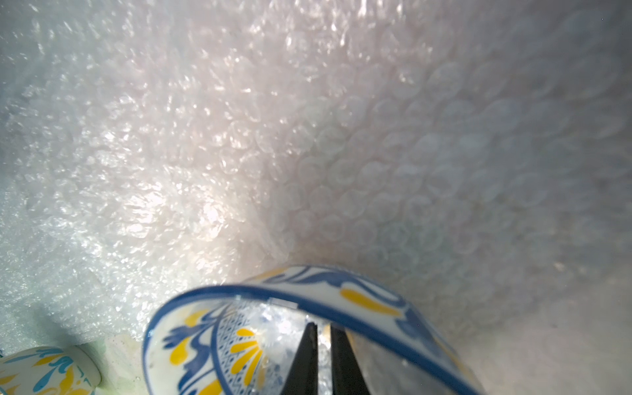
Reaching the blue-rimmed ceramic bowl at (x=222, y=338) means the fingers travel 4.8cm left, 1.8cm down and 0.8cm forward.
